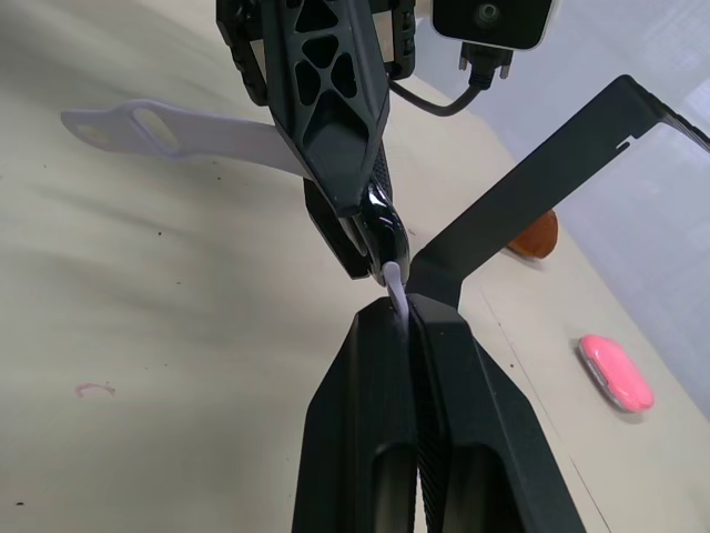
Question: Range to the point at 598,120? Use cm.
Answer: 24.9 cm

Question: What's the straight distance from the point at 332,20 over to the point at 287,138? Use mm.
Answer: 28 mm

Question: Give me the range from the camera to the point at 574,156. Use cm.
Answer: 26.6 cm

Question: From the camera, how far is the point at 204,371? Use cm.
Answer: 18.1 cm

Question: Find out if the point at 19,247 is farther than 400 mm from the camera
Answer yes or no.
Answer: no

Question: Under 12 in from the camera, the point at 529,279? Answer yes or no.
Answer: no

